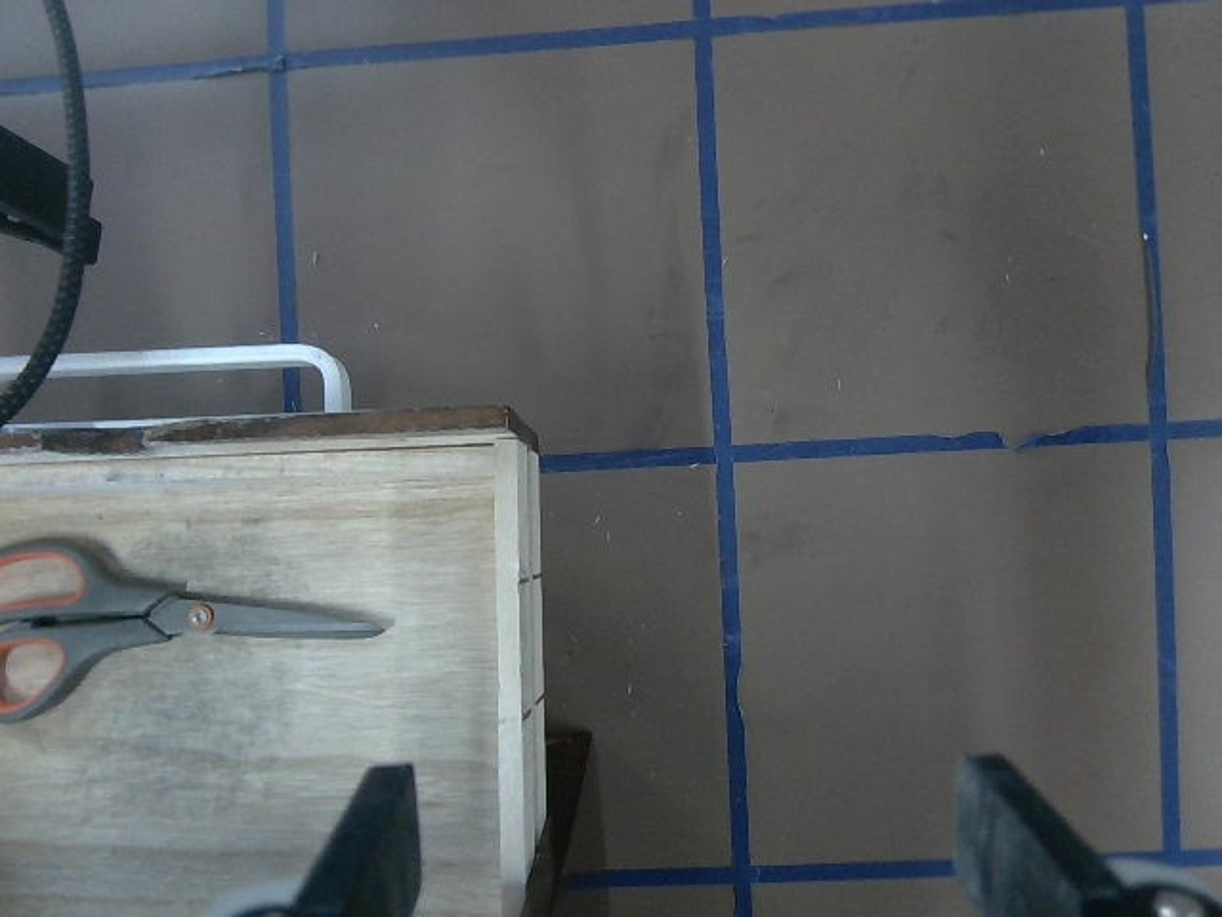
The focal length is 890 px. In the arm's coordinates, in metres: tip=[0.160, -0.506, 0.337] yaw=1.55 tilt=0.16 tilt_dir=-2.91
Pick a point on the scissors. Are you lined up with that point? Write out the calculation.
Scissors: at (69, 612)
Spot straight below the gripper: (667, 592)
Offset right in the image ≈ -0.263 m
Offset up in the image ≈ 0.008 m (measured in the arm's xy plane; from this camera angle, the point appears below the landing spot)
Image right, in the arm's axes = (cos(yaw), sin(yaw)) = (cos(1.55), sin(1.55)) = (0.021, 1.000)
Image up, in the arm's axes = (-sin(yaw), cos(yaw)) = (-1.000, 0.021)
Move = offset right · image right + offset up · image up = -0.263 · (0.021, 1.000) + 0.008 · (-1.000, 0.021) = (-0.014, -0.263) m
Goal = tip + move = (0.160, -0.506) + (-0.014, -0.263) = (0.146, -0.769) m
Distance to move = √((-0.014)² + (-0.263)²) = 0.263 m
Lined up (within 0.02 m)? 0.263 ≥ 0.02, so no
